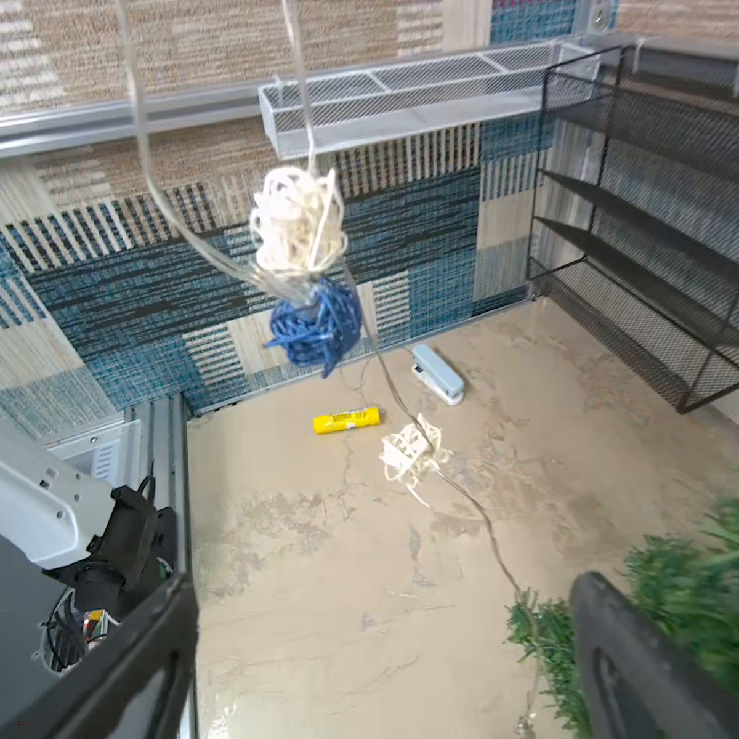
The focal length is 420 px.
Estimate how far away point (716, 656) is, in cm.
15.9
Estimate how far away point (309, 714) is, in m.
0.391
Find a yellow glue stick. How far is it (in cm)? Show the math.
Pixel: (366, 417)
Opposite edges: (313, 426), (379, 414)
Apparent span = √((379 - 313)² + (426 - 414)²) = 67 px
True span ≈ 9.9 cm
Depth = focal length · true span / apparent span = 420 · 9.9 / 67 = 62.1 cm
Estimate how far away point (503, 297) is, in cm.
88.2
